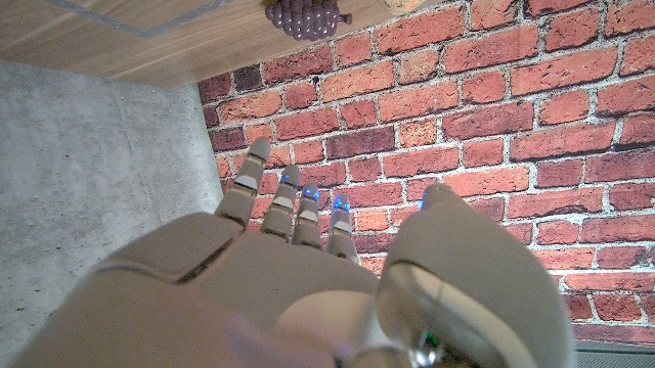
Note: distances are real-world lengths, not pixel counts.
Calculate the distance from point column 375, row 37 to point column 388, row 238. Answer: About 48 centimetres.
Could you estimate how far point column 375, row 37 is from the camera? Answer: About 53 centimetres.
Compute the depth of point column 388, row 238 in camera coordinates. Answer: About 65 centimetres.
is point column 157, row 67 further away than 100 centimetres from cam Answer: No.
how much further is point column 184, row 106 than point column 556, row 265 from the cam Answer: About 15 centimetres.
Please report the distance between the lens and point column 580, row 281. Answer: About 58 centimetres.
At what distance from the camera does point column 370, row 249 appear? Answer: About 67 centimetres.
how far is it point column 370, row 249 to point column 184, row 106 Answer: About 71 centimetres.
